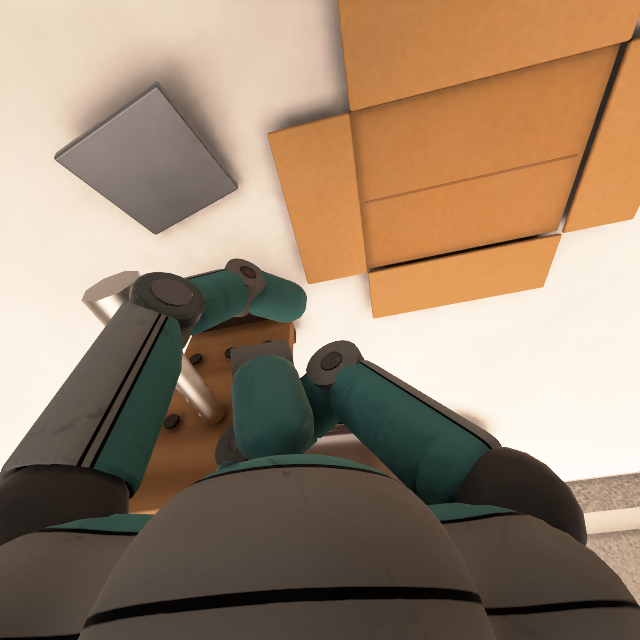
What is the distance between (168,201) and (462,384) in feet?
1.43

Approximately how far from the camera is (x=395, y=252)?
0.27 meters

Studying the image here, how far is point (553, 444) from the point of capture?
56.8 centimetres

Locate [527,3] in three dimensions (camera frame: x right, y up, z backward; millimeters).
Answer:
(122, 186, -168)

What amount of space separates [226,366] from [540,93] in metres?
0.32

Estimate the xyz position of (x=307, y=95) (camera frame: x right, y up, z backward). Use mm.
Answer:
(-9, 160, -204)

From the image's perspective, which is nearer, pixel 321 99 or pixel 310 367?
pixel 310 367

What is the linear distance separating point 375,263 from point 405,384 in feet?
0.69

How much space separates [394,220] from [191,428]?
23.9 centimetres

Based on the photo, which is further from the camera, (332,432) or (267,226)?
(332,432)

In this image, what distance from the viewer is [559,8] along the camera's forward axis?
0.17m

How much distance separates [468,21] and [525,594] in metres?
0.26

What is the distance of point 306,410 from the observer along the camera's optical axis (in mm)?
75

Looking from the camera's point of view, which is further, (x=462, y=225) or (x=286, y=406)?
(x=462, y=225)

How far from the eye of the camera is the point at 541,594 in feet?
0.12

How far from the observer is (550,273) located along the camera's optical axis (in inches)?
12.20

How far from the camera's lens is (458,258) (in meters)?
0.27

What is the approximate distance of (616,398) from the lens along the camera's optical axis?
1.551 ft

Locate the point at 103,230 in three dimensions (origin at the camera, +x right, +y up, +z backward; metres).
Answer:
(-0.196, 0.081, -0.258)

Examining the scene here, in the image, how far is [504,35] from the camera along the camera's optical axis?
0.577ft

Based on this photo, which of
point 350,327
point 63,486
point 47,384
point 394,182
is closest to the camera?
point 63,486

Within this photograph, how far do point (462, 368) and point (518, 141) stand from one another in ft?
0.92

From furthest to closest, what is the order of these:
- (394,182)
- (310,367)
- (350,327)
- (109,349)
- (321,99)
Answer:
(350,327), (394,182), (321,99), (310,367), (109,349)
